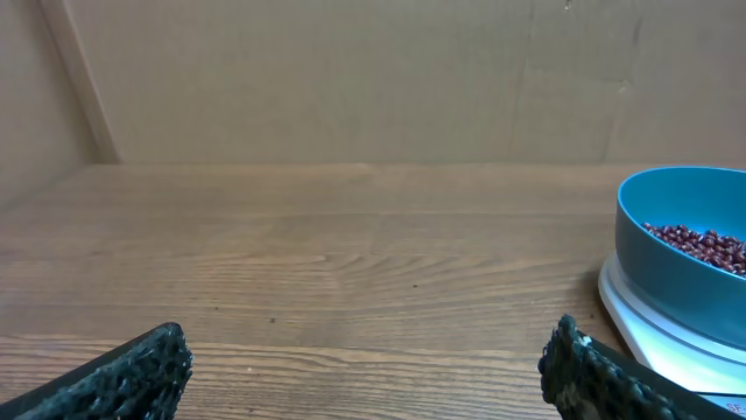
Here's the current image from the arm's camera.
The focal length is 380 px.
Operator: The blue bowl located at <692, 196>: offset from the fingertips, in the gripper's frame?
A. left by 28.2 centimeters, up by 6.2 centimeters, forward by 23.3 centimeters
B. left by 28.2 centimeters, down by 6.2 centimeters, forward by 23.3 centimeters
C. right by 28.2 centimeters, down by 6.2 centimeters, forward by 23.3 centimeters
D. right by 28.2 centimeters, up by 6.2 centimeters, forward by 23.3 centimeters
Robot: C. right by 28.2 centimeters, down by 6.2 centimeters, forward by 23.3 centimeters
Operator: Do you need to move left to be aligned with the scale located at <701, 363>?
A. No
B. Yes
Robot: A. No
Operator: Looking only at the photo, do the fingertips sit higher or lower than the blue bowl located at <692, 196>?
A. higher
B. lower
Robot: B. lower
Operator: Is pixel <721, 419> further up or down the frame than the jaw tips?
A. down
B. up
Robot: A. down
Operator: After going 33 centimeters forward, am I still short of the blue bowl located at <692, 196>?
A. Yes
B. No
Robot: B. No
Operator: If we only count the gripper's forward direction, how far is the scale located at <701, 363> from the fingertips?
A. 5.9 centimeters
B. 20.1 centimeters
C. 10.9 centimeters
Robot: C. 10.9 centimeters
